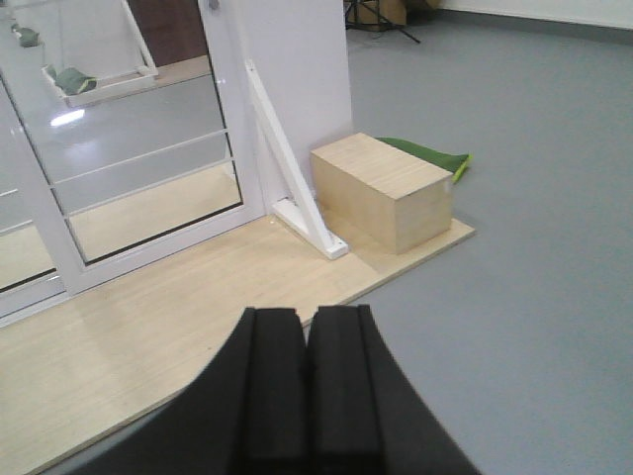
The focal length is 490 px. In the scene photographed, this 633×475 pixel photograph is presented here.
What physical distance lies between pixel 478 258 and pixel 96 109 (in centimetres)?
124.0

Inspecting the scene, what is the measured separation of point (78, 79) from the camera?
54.41 inches

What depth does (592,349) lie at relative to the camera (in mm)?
1195

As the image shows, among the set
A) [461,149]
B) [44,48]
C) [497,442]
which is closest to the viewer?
[497,442]

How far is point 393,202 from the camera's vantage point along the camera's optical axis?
1.480 metres

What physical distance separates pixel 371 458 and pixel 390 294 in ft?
4.586

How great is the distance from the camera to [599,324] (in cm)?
125.8

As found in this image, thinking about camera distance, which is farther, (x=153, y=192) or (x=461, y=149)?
(x=461, y=149)

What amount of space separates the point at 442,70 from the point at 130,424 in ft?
9.106

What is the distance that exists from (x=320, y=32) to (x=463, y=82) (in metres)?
1.488

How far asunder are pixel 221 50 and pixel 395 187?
2.279 ft

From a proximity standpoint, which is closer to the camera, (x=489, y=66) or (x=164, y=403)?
(x=164, y=403)

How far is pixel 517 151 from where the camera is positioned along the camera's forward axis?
6.875 ft

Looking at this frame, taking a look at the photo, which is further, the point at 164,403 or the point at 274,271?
the point at 274,271

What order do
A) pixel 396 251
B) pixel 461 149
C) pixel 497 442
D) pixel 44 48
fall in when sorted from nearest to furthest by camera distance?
pixel 497 442
pixel 44 48
pixel 396 251
pixel 461 149

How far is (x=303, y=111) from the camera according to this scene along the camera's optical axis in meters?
1.788

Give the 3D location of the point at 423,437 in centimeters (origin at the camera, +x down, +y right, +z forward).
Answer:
(4.1, 2.2, 9.1)

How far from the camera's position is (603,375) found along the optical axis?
112.8 cm

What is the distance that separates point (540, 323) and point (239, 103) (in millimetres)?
1121

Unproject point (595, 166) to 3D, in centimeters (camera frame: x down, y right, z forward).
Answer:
(-19.3, 112.2, 190.3)

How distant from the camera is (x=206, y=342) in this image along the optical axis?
134.0 cm

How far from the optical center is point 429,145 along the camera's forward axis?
226.0cm

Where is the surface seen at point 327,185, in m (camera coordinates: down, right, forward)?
(-0.115, 0.083, 1.806)
